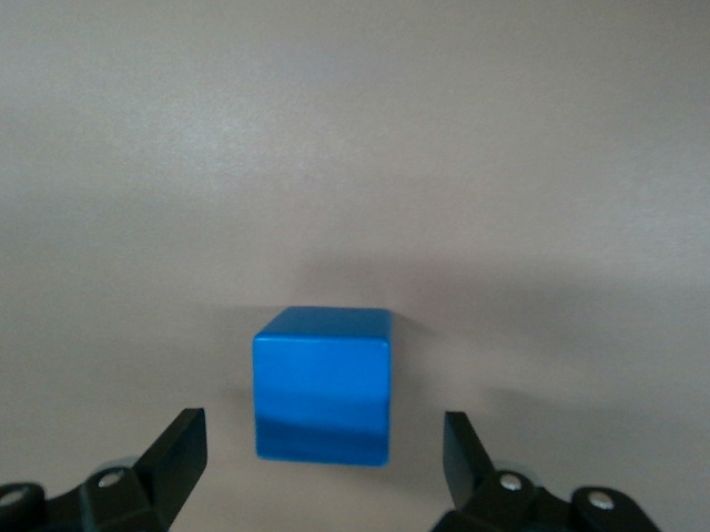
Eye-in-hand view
### what depth is the blue block at
Approx. 148mm

### Please tell me if, in the camera image, the end effector must shift up or down to be aimed at the blue block.
Up

